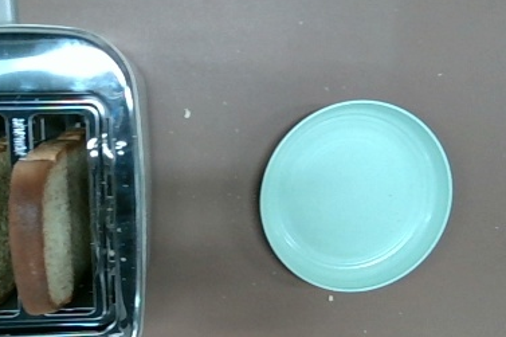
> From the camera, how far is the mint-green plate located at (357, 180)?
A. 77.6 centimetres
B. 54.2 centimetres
B
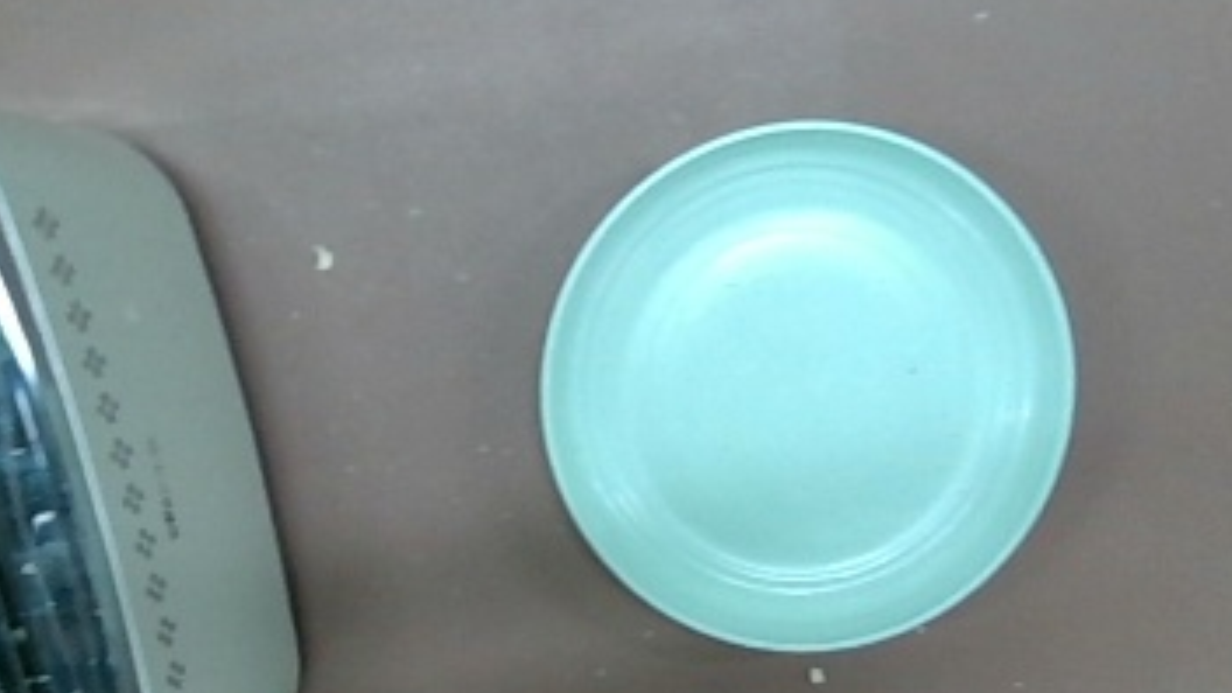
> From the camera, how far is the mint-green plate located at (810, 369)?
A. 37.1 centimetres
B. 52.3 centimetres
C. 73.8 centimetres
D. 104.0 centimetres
B
